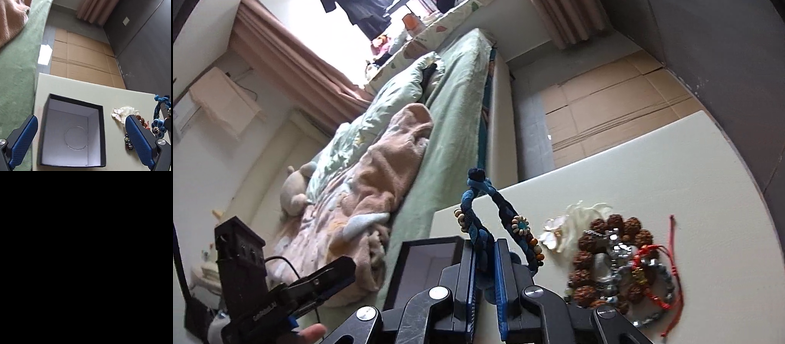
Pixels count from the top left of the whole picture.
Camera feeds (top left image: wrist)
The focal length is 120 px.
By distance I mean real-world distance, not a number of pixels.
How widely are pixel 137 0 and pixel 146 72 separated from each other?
0.83 meters

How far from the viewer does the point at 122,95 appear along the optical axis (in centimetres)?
36.5

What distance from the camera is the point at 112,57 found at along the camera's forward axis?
1.31 m

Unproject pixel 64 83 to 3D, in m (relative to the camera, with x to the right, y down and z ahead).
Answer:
(-0.051, -0.004, 0.295)

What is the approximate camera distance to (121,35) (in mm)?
1271

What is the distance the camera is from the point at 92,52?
120.6 cm

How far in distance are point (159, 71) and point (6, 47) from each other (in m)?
0.92

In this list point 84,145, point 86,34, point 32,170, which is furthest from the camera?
point 86,34

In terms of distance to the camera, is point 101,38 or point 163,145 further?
point 101,38

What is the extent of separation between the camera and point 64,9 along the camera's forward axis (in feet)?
4.63

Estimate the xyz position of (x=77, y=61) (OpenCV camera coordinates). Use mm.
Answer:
(-71, -198, 1030)

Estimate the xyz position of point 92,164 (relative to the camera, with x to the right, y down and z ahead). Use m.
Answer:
(0.014, 0.146, 0.195)

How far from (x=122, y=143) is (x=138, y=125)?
0.21 m

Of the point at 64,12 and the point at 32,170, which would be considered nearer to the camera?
the point at 32,170

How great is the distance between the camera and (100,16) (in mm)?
1476

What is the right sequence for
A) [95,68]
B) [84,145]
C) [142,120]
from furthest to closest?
[95,68] → [142,120] → [84,145]

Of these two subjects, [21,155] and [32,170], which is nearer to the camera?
[21,155]

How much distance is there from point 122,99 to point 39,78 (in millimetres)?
237

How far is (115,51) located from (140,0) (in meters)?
0.66

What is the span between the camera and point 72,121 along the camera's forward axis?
24.8cm

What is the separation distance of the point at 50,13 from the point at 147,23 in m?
1.12

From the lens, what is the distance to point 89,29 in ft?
4.81

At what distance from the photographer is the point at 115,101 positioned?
337mm
